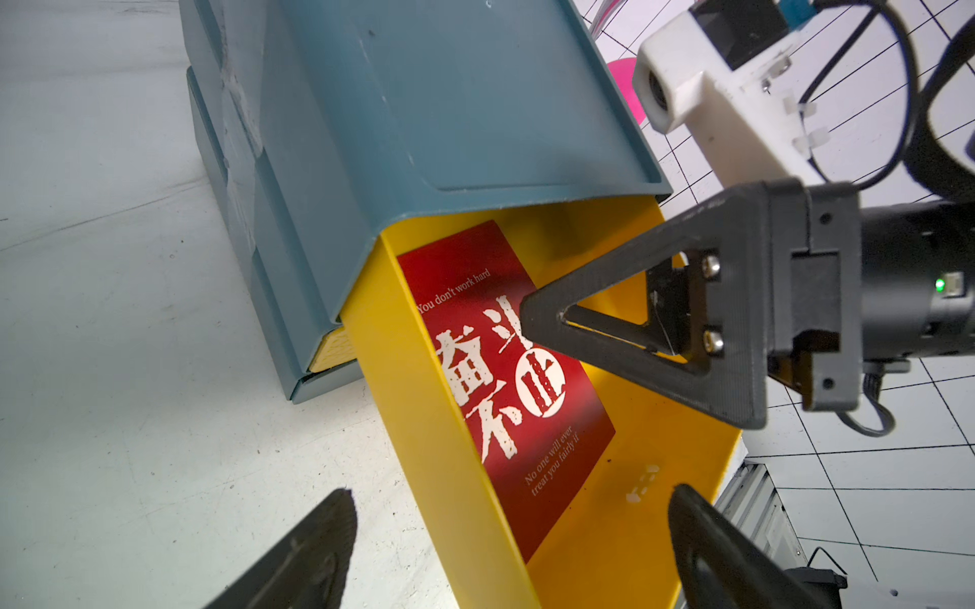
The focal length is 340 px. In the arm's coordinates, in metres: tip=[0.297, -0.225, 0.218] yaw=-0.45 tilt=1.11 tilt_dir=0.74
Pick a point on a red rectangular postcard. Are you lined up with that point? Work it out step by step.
Red rectangular postcard: at (526, 398)
Where the gripper would land, going straight down: (450, 500)
Offset right in the picture ~ 0.050 m
Offset up in the picture ~ 0.044 m
Picture right, in the arm's axes = (cos(yaw), sin(yaw)) = (cos(-0.45), sin(-0.45)) = (0.900, -0.435)
Picture up, in the arm's axes = (-sin(yaw), cos(yaw)) = (0.435, 0.900)
Move = offset right * picture right + offset up * picture up = 0.050 * (0.900, -0.435) + 0.044 * (0.435, 0.900) = (0.064, 0.018) m
Target = tip + move = (0.297, -0.225) + (0.064, 0.018) = (0.361, -0.207) m
Distance to move = sqrt(0.064**2 + 0.018**2) = 0.066 m
Lined up (within 0.02 m)? 0.066 >= 0.02, so no
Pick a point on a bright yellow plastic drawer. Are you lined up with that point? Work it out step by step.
Bright yellow plastic drawer: at (600, 561)
Where the gripper would land, going straight down: (450, 500)
Offset right in the picture ~ 0.067 m
Offset up in the picture ~ -0.020 m
Picture right, in the arm's axes = (cos(yaw), sin(yaw)) = (cos(-0.45), sin(-0.45)) = (0.900, -0.435)
Picture up, in the arm's axes = (-sin(yaw), cos(yaw)) = (0.435, 0.900)
Move = offset right * picture right + offset up * picture up = 0.067 * (0.900, -0.435) + (-0.020) * (0.435, 0.900) = (0.052, -0.047) m
Target = tip + move = (0.297, -0.225) + (0.052, -0.047) = (0.349, -0.272) m
Distance to move = sqrt(0.052**2 + (-0.047)**2) = 0.070 m
Lined up (within 0.02 m)? 0.070 >= 0.02, so no
